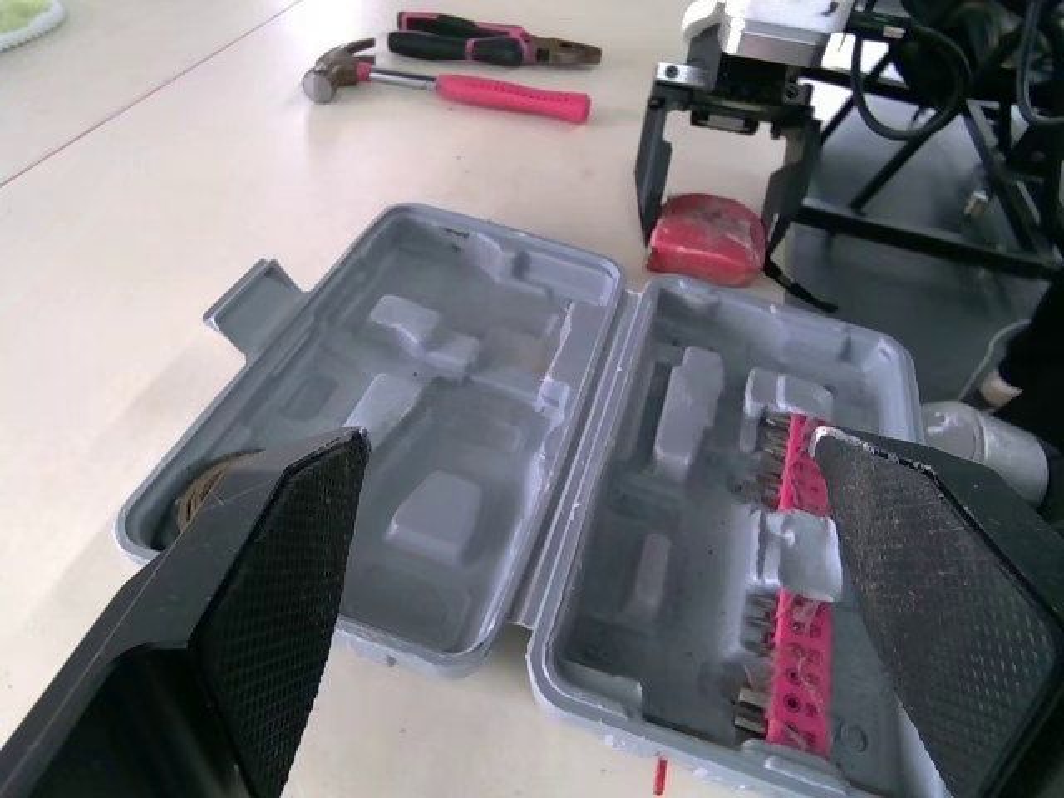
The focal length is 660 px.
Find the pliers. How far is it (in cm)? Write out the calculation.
Pixel: (434, 37)
Edges: (393, 33), (600, 50)
Span in pixels = √((600 − 393)² + (50 − 33)²) = 208 px
True span ≈ 15.3 cm
Depth = focal length × true span / span in pixels = 660 × 15.3 / 208 = 48.5 cm
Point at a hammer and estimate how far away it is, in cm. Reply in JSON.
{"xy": [341, 67], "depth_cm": 42.2}
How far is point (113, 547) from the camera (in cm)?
20.7
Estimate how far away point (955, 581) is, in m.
0.069
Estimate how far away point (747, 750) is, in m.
0.170
